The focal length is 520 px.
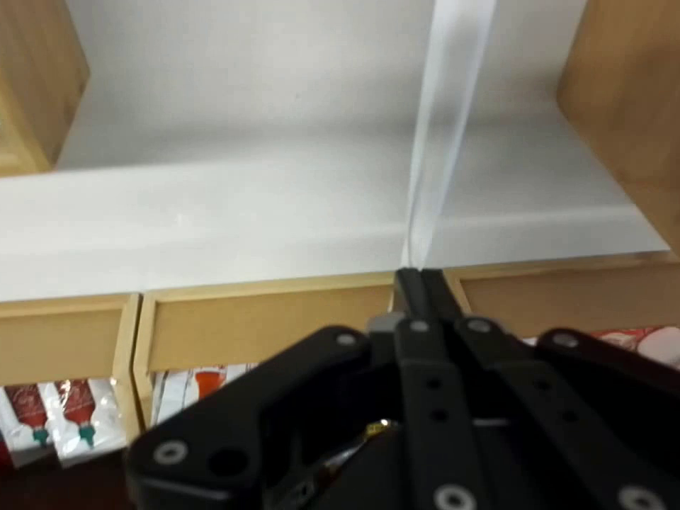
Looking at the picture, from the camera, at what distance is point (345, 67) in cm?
20.5

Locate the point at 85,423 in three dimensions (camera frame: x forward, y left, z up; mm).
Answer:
(274, 137, -90)

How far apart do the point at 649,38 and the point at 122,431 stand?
0.290 metres

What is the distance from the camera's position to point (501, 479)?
0.083 meters

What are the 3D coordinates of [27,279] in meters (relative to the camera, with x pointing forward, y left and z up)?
(0.262, 0.161, -0.013)

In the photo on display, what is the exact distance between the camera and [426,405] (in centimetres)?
9.2

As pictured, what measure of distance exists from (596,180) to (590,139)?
6.4 centimetres

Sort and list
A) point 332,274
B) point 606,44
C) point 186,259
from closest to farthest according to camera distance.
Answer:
point 606,44 → point 186,259 → point 332,274

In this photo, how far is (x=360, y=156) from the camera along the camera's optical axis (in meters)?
0.236

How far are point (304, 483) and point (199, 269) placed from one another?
18.3cm

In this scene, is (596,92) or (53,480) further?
(53,480)

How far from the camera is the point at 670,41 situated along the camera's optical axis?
165 millimetres

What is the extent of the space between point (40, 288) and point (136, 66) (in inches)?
5.60

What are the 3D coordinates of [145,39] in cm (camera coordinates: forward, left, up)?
(18.6, 7.0, 7.8)

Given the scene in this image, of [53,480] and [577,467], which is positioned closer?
[577,467]

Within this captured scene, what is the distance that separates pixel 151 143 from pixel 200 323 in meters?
0.100

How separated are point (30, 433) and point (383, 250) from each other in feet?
0.716

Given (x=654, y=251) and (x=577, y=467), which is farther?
(x=654, y=251)

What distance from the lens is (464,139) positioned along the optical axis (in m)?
0.238

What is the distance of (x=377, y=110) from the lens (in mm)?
221

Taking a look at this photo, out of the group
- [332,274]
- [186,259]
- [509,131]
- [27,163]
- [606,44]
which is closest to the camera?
[27,163]

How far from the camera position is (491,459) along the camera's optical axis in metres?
0.088

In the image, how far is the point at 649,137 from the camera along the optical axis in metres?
0.178
